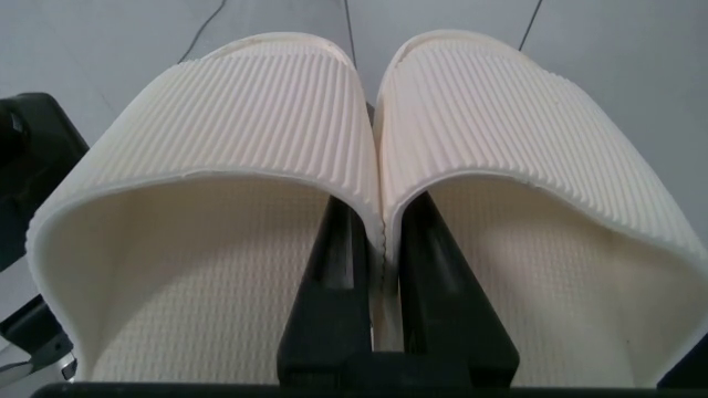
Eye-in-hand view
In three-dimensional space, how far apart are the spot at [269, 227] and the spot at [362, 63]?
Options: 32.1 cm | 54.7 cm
54.7 cm
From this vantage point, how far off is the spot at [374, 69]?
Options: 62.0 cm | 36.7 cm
62.0 cm
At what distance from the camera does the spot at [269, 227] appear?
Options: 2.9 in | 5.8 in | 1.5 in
5.8 in
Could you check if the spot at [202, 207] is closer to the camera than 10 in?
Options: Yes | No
Yes
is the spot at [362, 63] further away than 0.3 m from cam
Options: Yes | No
Yes
